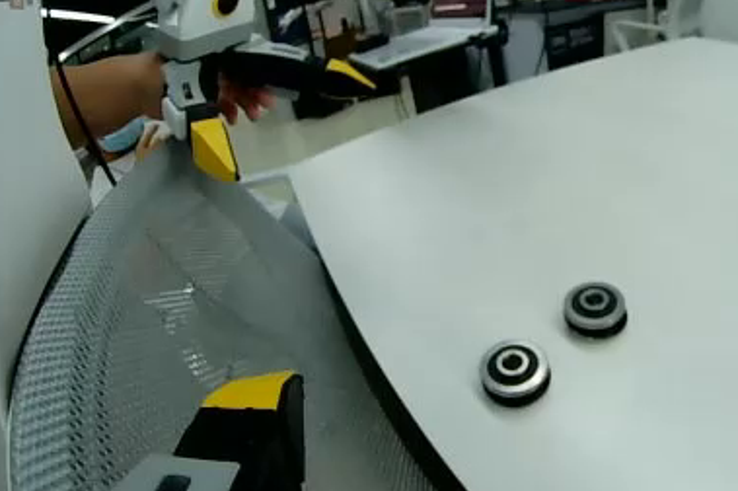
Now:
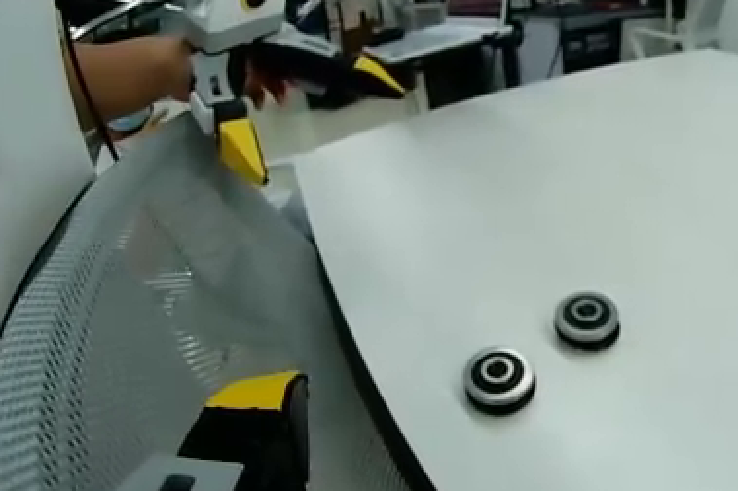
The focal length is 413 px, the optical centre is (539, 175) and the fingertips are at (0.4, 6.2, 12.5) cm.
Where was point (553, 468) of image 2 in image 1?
[574, 456]
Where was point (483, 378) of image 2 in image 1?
[499, 372]
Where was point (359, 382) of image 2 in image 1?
[372, 382]
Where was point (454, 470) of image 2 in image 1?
[478, 464]
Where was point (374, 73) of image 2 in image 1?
[346, 72]
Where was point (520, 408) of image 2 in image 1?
[536, 399]
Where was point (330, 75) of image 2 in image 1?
[302, 79]
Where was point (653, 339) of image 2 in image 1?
[659, 327]
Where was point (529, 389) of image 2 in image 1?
[544, 380]
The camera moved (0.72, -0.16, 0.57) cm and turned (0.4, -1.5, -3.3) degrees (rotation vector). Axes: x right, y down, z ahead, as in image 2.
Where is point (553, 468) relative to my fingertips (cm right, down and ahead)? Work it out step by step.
Same point in image 1: (574, 456)
Lens distortion: noticeable, but triangulation still works here
Corrected for the turn = (574, 456) rotated by (-0.4, 1.5, 3.3) degrees = (569, 463)
Disparity in x = 569 - 553 = 16 px
Pixels from centre = 569 - 539 = 30 px
Depth = (focal length * move right - pixels from centre * move ahead) / disparity = (413 * 0.72 - 30 * 0.57) / 16 = (297.36 - 17.1) / 16 = 280.26 / 16 = 17.5 cm
Right of the camera: about 0.8 cm
Down from the camera: about 15.2 cm
From the fingertips = (right, down, depth) - fingertips = (0.8, 15.2, 17.5) - (0.4, 6.2, 12.5) = (0.4, 9.0, 5.0) cm
Between the fingers? no
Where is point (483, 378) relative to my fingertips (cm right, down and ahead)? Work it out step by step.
Same point in image 1: (499, 372)
Lens distortion: noticeable, but triangulation still works here
Corrected for the turn = (499, 372) rotated by (-0.4, 1.5, 3.3) degrees = (498, 373)
Disparity in x = 498 - 483 = 15 px
Pixels from centre = 498 - 539 = -41 px
Depth = (focal length * move right - pixels from centre * move ahead) / disparity = (413 * 0.72 - (-41) * 0.57) / 15 = (297.36 - (-23.37)) / 15 = 320.73 / 15 = 21.4 cm
Right of the camera: about -3.1 cm
Down from the camera: about 11.7 cm
From the fingertips = (right, down, depth) - fingertips = (-3.1, 11.7, 21.4) - (0.4, 6.2, 12.5) = (-3.5, 5.5, 8.9) cm
Between the fingers? no
